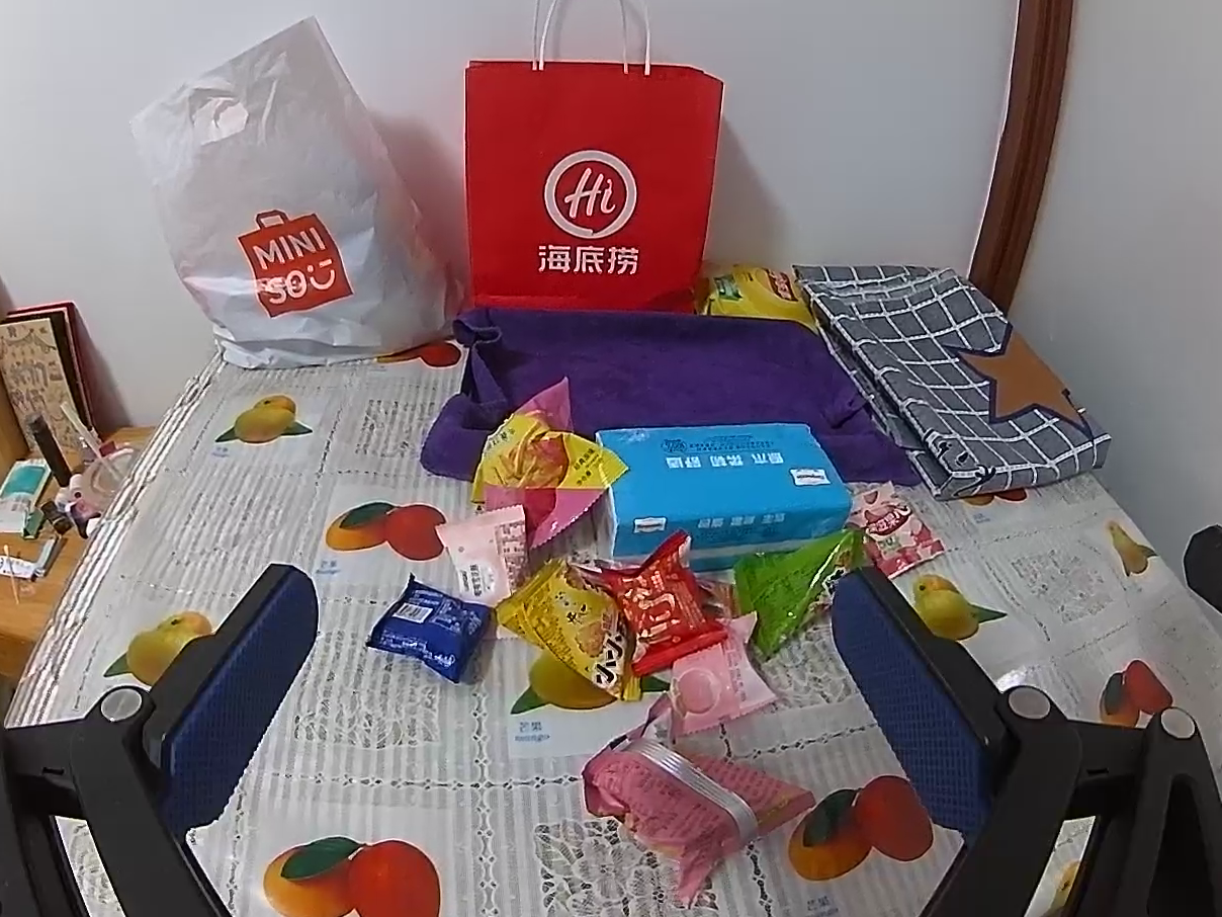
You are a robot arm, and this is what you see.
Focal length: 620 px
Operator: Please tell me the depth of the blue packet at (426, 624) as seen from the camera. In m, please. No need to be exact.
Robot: The depth is 0.31 m.
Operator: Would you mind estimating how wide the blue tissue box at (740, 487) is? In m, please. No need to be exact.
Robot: Something like 0.09 m.
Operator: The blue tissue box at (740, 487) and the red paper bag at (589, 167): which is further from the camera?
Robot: the red paper bag
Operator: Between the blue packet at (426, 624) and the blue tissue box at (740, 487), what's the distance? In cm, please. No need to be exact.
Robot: roughly 20 cm
